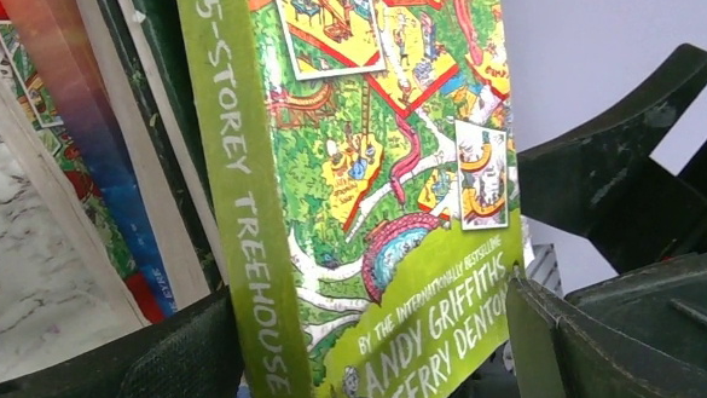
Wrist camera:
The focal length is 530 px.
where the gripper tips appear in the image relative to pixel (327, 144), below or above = Below.
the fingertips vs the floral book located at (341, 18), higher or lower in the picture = Lower.
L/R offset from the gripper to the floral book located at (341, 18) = 0.3 inches to the left.
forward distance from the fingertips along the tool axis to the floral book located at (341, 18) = 1.6 inches.
